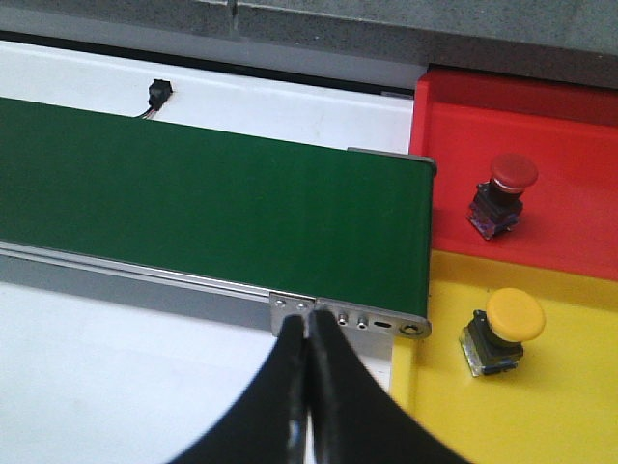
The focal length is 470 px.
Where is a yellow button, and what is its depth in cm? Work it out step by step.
Position in the image: (516, 316)
Opposite edges: (487, 315), (544, 315)
Apparent span = 544 - 487 = 57 px
Physical span ≈ 3.7 cm
Distance from the camera = focal length × physical span / apparent span = 470 × 3.7 / 57 = 30.5 cm
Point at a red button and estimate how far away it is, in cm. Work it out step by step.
Position in the image: (516, 173)
Opposite edges: (491, 172), (537, 172)
Apparent span = 537 - 491 = 46 px
Physical span ≈ 3.6 cm
Distance from the camera = focal length × physical span / apparent span = 470 × 3.6 / 46 = 36.8 cm
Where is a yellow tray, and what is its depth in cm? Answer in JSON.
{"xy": [550, 410], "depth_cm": 35.2}
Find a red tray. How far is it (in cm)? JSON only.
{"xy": [473, 116], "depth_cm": 54.8}
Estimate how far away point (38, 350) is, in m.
0.375
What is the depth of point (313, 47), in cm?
53.2
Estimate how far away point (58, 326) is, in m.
0.388
